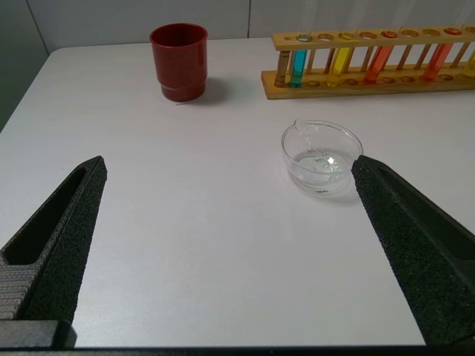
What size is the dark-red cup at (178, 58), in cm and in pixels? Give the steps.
Physical size ≈ 11.6 cm
Endpoints: (178, 23), (178, 101)
Size in pixels = 101 - 23 = 78 px
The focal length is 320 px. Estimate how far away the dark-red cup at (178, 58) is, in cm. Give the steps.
Distance = focal length × physical size / size in pixels = 320 × 11.6 / 78 = 47.6 cm
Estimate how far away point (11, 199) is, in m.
0.37
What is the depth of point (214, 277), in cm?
29.5
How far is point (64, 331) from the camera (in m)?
0.06
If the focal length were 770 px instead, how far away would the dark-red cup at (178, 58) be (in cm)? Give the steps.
Distance = focal length × physical size / size in pixels = 770 × 11.6 / 78 = 114.5 cm
